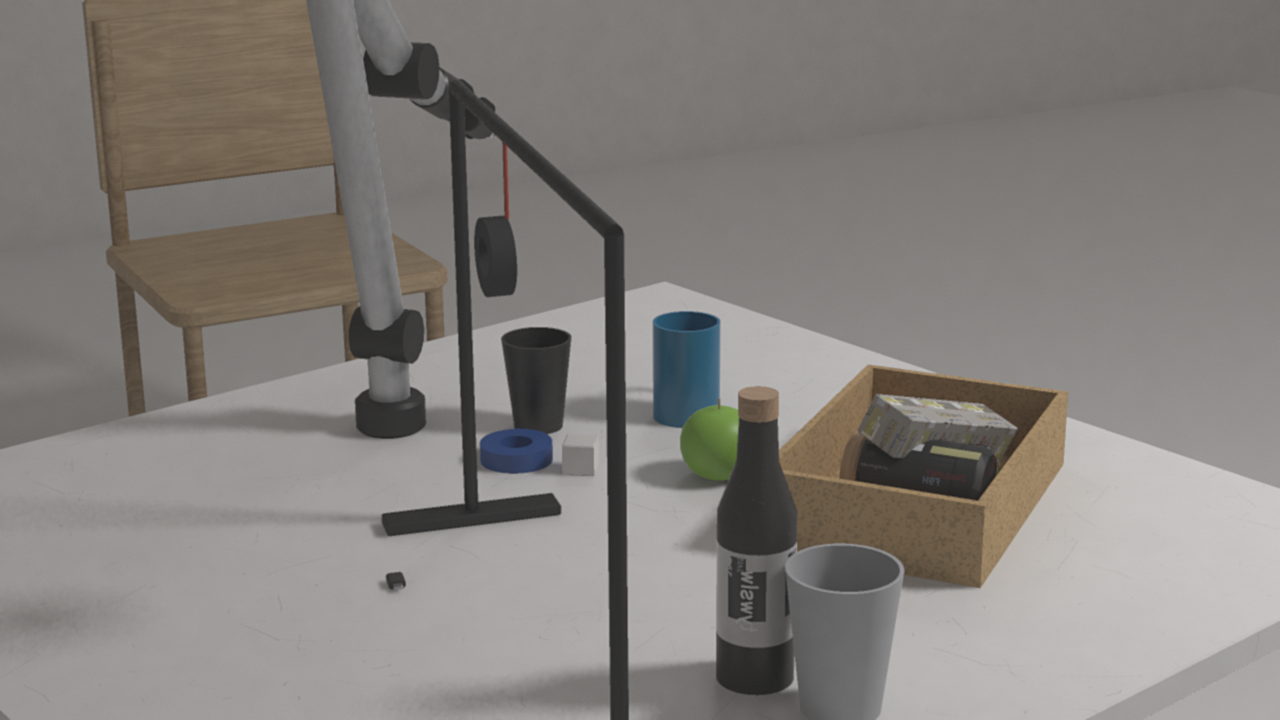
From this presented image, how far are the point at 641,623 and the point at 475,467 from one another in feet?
0.850

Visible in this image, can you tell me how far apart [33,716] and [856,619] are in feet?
2.006

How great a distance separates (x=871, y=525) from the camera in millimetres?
1715

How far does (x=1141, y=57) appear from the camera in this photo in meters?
6.429

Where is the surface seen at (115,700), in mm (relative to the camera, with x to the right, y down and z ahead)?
(-394, 256, 1518)

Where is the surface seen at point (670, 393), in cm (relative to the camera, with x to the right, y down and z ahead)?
(3.1, 3.4, 203.9)

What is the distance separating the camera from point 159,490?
1903mm

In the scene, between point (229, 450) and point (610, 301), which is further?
point (229, 450)

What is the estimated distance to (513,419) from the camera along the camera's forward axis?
6.709 feet

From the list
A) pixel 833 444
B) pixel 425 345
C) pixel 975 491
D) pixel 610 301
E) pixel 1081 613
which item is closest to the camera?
pixel 610 301

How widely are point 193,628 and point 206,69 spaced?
176.6 centimetres

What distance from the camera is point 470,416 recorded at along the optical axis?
1.793 meters

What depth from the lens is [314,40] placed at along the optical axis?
184.2 cm

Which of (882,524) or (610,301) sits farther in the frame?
(882,524)

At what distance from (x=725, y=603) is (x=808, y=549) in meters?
0.075

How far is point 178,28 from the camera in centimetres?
318.5

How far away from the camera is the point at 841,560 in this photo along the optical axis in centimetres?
150.3
